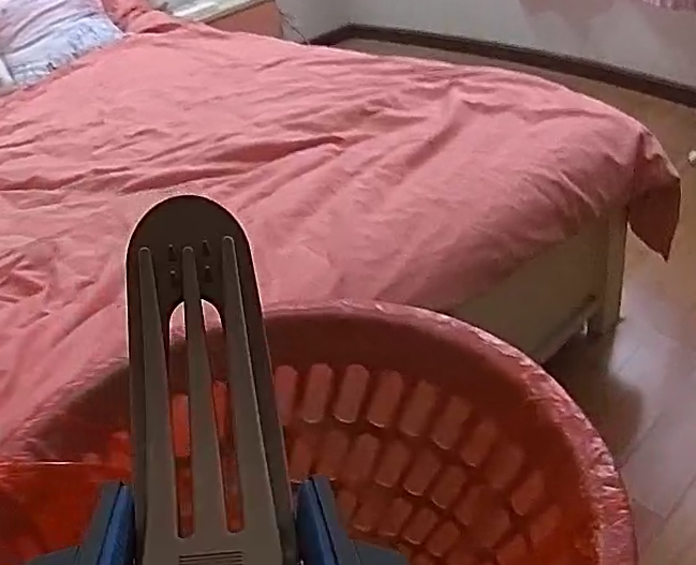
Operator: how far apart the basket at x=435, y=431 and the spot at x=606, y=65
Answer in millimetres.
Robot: Just about 2284 millimetres.
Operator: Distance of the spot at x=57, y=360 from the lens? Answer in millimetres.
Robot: Around 698 millimetres.
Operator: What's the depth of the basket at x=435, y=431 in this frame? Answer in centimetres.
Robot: That's 32 centimetres.
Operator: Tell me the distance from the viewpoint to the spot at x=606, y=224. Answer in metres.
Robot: Roughly 1.12 metres.
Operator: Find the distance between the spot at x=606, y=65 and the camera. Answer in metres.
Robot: Looks like 2.22 metres.
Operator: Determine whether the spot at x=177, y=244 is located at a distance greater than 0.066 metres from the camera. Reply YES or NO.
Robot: YES
